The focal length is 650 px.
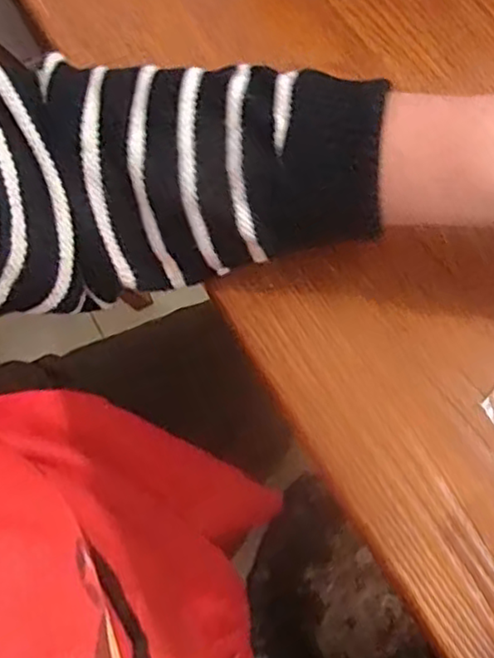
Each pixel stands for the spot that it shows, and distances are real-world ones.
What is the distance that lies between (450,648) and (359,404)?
10.4 centimetres

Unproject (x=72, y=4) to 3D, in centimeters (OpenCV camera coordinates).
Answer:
(-10.6, -20.1, 39.0)

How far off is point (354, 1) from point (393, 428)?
0.26 m

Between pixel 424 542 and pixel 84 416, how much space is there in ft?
0.98

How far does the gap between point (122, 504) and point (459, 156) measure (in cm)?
38.1

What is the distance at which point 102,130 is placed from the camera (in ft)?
0.88

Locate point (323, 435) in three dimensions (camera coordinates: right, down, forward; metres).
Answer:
(0.038, 0.047, 0.316)

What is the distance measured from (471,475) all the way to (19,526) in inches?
7.33

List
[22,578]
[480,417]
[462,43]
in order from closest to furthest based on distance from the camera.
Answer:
[22,578] < [480,417] < [462,43]

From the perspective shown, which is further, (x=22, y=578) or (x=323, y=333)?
(x=323, y=333)

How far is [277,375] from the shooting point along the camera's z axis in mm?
328

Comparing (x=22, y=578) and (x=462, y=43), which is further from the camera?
(x=462, y=43)

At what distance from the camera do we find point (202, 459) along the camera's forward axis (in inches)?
22.07

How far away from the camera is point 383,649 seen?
0.85 meters

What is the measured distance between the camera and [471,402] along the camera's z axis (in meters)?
0.31

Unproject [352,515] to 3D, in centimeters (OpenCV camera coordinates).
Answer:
(5.0, 8.0, 30.7)

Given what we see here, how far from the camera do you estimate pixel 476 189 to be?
23.9cm

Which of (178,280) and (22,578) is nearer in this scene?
(22,578)

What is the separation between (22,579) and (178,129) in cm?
17.1

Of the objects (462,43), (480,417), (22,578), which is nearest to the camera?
(22,578)

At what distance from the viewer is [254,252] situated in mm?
299

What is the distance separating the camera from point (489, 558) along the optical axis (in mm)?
294

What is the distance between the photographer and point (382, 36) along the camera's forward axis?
374 mm
